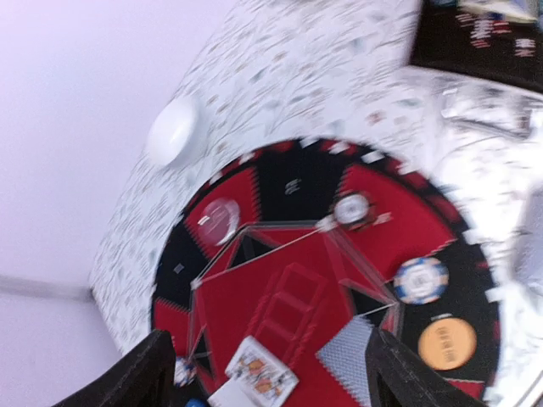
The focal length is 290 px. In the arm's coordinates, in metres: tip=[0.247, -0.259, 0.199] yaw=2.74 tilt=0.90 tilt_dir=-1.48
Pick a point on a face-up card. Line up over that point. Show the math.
Face-up card: pixel (266, 381)
Where the gripper would land: (374, 307)
Offset right in the image ≈ -0.125 m
Offset up in the image ≈ -0.089 m
Image right, in the arm's axes = (cos(yaw), sin(yaw)) = (cos(2.74), sin(2.74)) = (-0.920, 0.391)
Image up, in the arm's axes = (-sin(yaw), cos(yaw)) = (-0.391, -0.920)
Move = offset right * image right + offset up * image up = -0.125 * (-0.920, 0.391) + (-0.089) * (-0.391, -0.920) = (0.150, 0.033) m
New position = tip + move = (0.247, -0.259) + (0.150, 0.033) = (0.397, -0.226) m
Distance to move = sqrt(0.150^2 + 0.033^2) = 0.154 m
Lined up before the move (within 0.02 m)? 0.154 >= 0.02, so no
